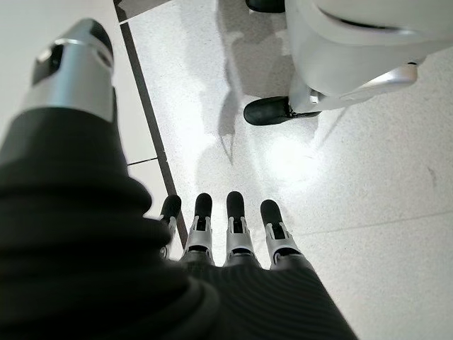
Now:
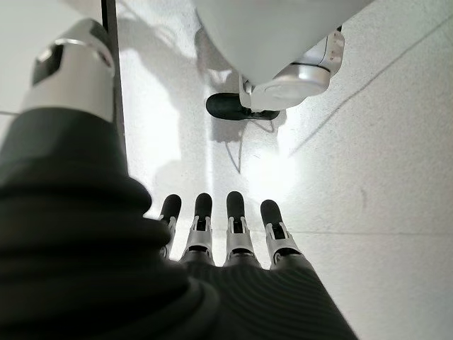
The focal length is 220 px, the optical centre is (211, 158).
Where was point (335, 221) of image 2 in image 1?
[407, 207]
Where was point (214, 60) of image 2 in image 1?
[243, 67]
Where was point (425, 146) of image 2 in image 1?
out of view
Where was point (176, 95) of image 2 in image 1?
[211, 111]
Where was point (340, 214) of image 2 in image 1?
[410, 199]
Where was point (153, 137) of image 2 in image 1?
[197, 157]
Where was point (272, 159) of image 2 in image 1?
[326, 156]
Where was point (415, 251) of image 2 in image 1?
out of view
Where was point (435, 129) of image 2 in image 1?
out of view
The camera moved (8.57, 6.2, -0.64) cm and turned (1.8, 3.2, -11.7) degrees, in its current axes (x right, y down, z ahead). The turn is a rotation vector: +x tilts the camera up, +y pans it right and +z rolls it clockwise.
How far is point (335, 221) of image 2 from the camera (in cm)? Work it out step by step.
Match in image 1: (407, 207)
Lens distortion: too large to triangulate
Depth by eye ≈ 55.1 cm
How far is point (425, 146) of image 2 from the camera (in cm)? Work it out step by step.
Match in image 1: out of view, so can't triangulate
Depth by eye ≈ 55.8 cm
